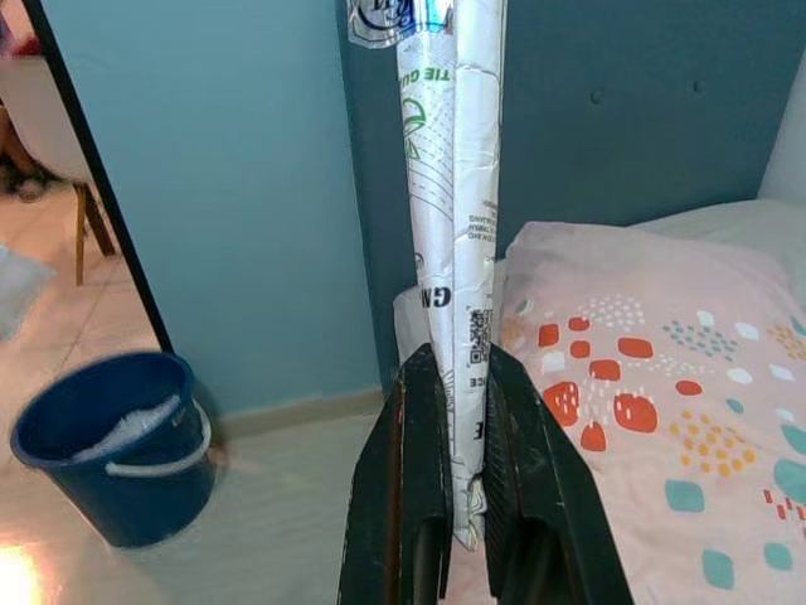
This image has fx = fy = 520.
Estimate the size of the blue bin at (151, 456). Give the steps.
Physical span ≈ 36.4 cm
Edge pixels: (65, 377), (205, 505)
Span in pixels = √((205 − 65)² + (505 − 377)²) = 190 px
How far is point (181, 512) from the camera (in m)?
0.99
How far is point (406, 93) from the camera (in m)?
0.09
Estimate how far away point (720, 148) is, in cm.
99.6
